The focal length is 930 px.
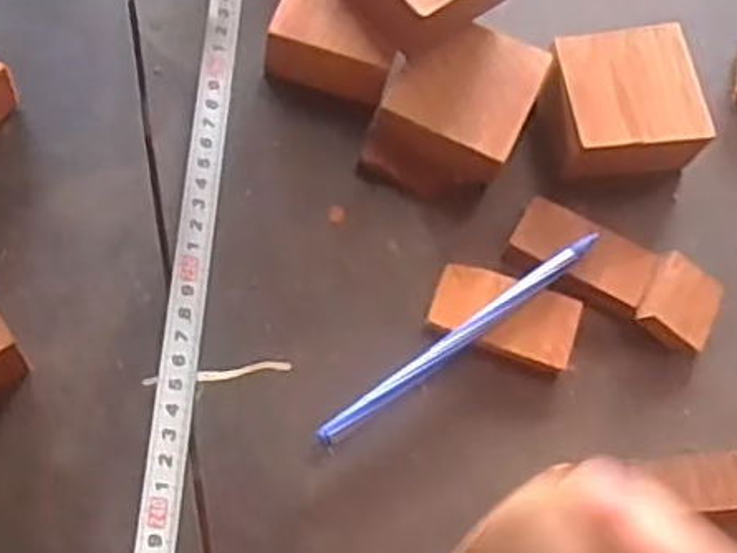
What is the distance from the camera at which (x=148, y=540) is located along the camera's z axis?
0.33 meters

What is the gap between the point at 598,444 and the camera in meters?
0.38

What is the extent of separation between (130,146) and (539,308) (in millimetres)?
183

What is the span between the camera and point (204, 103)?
0.41 metres

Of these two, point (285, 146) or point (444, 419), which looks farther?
point (285, 146)

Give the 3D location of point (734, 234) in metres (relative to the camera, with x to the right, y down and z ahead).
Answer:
(0.147, -0.017, 0.425)

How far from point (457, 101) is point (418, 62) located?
0.96 inches

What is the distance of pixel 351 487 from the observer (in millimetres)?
356

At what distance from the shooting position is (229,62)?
1.380ft

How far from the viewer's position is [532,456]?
1.212ft

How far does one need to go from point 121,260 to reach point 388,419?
125mm

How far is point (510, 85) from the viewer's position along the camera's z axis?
1.326 feet

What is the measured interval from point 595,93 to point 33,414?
262 millimetres

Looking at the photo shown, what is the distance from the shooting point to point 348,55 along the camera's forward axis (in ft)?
1.31

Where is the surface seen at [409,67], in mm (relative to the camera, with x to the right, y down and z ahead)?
(15, -87, 403)

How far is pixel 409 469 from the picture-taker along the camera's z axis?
36.1 centimetres

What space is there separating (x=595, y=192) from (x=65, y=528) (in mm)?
260

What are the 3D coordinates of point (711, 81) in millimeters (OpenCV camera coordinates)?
(149, -87, 458)

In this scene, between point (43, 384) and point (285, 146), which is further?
point (285, 146)

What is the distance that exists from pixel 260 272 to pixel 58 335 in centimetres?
8.7
